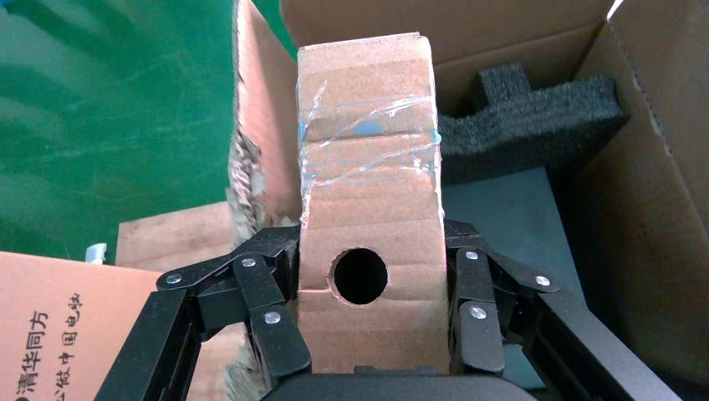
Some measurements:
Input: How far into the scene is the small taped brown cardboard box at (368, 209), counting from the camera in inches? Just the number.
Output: 5.2
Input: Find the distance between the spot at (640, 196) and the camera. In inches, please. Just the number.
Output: 12.2
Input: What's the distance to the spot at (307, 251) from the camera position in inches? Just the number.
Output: 5.2
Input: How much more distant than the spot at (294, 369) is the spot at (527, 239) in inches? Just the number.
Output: 11.6
